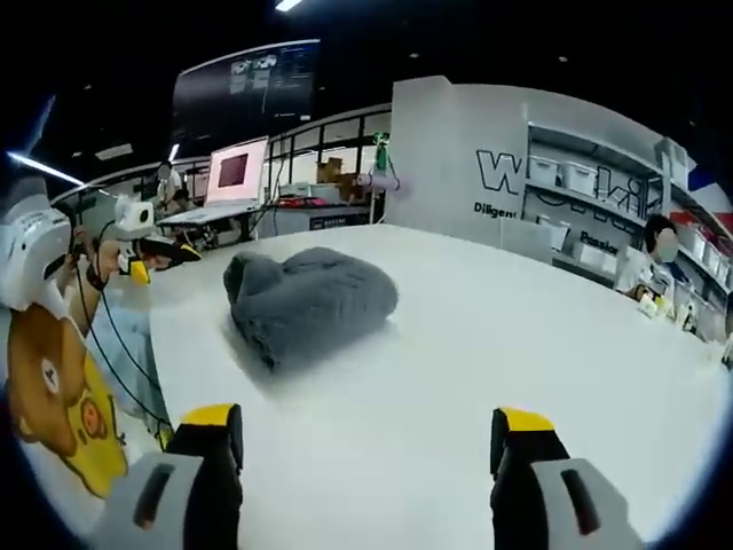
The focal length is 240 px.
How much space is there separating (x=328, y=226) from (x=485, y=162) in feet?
6.306

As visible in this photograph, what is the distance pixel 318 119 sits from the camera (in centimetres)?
384.6

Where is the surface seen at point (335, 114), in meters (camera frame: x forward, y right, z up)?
(3.532, -0.618, 3.331)

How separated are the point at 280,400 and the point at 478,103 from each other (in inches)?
124.22

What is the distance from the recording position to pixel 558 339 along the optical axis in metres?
0.313

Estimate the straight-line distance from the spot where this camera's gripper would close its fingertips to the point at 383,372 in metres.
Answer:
0.127

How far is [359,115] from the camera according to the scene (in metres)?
3.343

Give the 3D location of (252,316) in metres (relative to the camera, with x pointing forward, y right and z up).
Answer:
(0.217, -0.113, -0.022)

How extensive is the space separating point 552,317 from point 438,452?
1.315 ft

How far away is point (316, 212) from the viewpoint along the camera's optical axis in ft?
7.709

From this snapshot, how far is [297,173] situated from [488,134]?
3.955 metres

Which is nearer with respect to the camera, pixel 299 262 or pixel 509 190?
pixel 299 262

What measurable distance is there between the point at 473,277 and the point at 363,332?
0.381 meters

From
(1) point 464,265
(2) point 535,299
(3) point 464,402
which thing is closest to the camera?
(3) point 464,402

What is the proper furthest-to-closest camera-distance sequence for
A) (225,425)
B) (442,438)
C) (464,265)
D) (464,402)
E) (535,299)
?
1. (464,265)
2. (535,299)
3. (464,402)
4. (442,438)
5. (225,425)

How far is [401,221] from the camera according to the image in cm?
296.0

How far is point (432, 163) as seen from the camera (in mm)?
2497

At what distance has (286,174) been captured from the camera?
4785 mm

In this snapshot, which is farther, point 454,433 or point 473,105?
point 473,105

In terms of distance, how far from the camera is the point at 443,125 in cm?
223.1

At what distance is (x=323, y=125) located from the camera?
3.843 m

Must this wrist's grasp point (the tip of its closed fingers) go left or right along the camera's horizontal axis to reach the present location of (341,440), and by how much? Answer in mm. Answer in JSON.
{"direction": "left", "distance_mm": 33}

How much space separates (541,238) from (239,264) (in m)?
1.705

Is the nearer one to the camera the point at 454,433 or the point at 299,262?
the point at 454,433

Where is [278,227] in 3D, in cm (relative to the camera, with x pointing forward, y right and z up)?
(252.7, -101.1, 75.2)

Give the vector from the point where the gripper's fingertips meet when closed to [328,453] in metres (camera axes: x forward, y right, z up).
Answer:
(0.029, -0.043, -0.068)

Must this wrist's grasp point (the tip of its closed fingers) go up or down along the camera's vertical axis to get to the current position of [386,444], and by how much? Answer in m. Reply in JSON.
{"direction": "down", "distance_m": 0.066}
